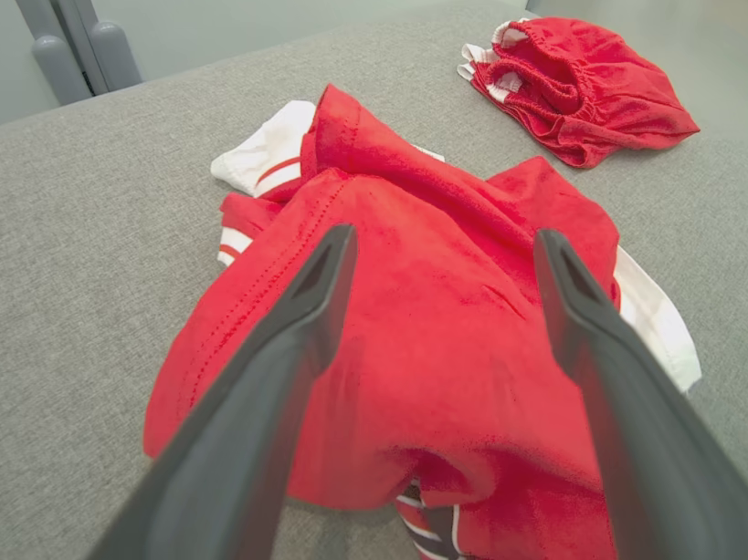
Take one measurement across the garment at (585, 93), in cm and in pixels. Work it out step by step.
True size ~ 16.1 cm
Opposite edges: (503, 25), (652, 149)
Size in pixels = sqrt((652 - 503)**2 + (149 - 25)**2) = 194 px
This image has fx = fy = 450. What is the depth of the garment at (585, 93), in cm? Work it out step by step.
Distance from the camera = focal length * true size / size in pixels = 450 * 16.1 / 194 = 37.3 cm
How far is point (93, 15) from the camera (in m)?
0.556
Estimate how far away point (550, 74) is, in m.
0.363
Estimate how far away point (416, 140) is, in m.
0.323
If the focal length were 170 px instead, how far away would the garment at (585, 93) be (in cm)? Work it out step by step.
Distance from the camera = focal length * true size / size in pixels = 170 * 16.1 / 194 = 14.1 cm
